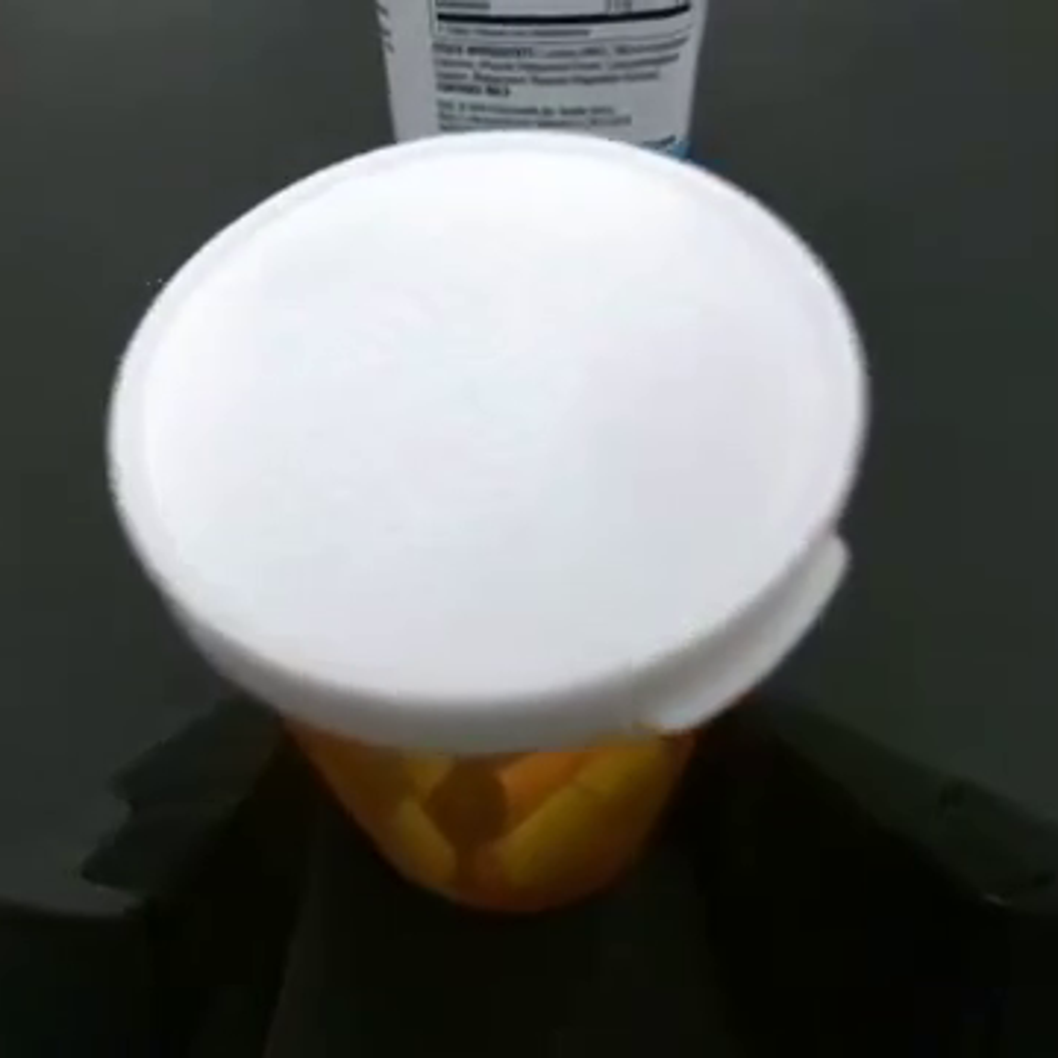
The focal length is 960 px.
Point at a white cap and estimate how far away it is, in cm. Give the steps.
Location: (492, 407)
Opposite edges: (110, 442), (859, 442)
Apparent span = 859 − 110 = 749 px
Real span ≈ 4.7 cm
Depth = focal length × real span ÷ apparent span = 960 × 4.7 ÷ 749 = 6.0 cm
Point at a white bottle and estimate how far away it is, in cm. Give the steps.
Location: (504, 63)
Opposite edges: (389, 77), (695, 77)
Apparent span = 695 − 389 = 306 px
Real span ≈ 4.7 cm
Depth = focal length × real span ÷ apparent span = 960 × 4.7 ÷ 306 = 14.7 cm
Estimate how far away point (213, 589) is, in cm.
5.6
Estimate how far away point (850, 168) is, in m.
0.164
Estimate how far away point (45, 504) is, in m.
0.145
